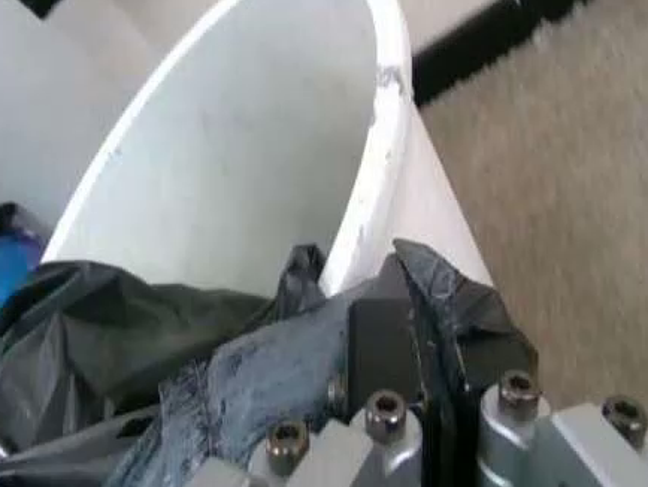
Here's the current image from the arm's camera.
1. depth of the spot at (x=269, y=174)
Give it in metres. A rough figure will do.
I'd say 0.35 m.
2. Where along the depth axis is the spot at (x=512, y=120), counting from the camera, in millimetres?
About 507 mm from the camera.
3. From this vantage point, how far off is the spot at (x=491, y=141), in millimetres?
I'd say 513 mm.
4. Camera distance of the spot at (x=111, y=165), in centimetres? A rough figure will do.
The camera is 33 cm from the spot at (x=111, y=165).
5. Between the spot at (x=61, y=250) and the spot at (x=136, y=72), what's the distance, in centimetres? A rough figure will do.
Roughly 34 cm in a straight line.
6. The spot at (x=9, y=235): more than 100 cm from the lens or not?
no
